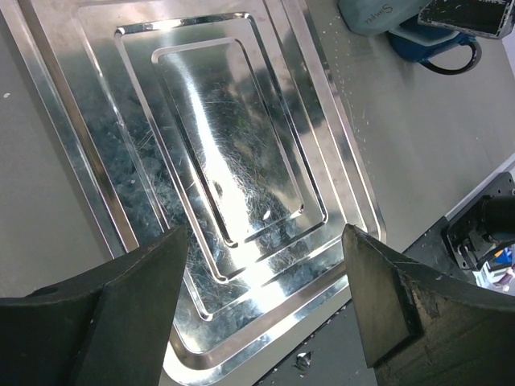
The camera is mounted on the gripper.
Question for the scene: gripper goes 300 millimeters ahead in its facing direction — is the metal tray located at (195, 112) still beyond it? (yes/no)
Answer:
no
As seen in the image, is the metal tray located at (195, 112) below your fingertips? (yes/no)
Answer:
No.
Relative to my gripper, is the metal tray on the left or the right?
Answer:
Confirmed: left.
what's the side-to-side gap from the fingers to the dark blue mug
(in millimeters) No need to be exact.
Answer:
Roughly 178 millimeters to the right.
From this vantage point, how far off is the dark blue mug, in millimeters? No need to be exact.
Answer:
367 millimeters.
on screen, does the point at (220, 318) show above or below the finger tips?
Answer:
In the image, the point at (220, 318) is below the finger tips.
